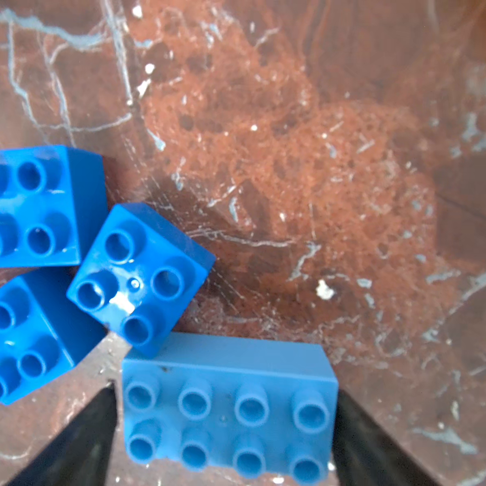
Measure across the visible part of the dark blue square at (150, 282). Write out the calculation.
Real size ≈ 3.1 cm
Opposite edges: (93, 244), (186, 307)
Size in the image = √((186 − 93)² + (307 − 244)²) = 112 px
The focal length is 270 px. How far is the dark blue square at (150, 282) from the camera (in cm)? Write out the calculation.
Distance from the camera = focal length × real size ÷ size in the image = 270 × 3.1 ÷ 112 = 7.5 cm
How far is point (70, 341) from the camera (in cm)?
8.7
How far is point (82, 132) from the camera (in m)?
0.092
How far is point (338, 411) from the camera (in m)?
0.083
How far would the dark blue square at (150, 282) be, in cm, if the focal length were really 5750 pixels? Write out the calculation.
Distance from the camera = focal length × real size ÷ size in the image = 5750 × 3.1 ÷ 112 = 159.2 cm
